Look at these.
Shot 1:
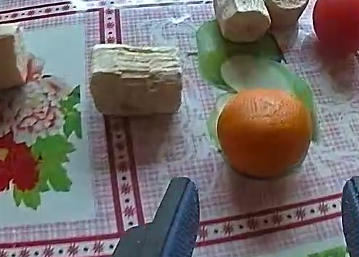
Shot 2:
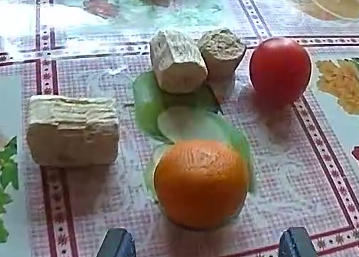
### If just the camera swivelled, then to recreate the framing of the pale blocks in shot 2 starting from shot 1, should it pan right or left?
right

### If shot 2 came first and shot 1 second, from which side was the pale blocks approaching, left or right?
left

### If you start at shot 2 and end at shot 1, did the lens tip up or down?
down

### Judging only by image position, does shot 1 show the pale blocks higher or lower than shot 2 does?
higher

